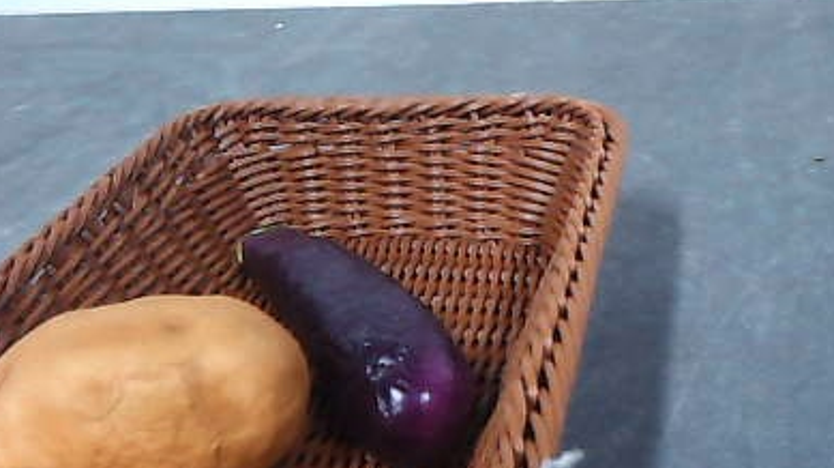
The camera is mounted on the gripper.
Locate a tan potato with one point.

(140,400)

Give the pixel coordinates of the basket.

(558,256)

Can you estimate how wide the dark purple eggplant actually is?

approximately 3.7 centimeters

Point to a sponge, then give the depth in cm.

I don't see the sponge anywhere in the frame.

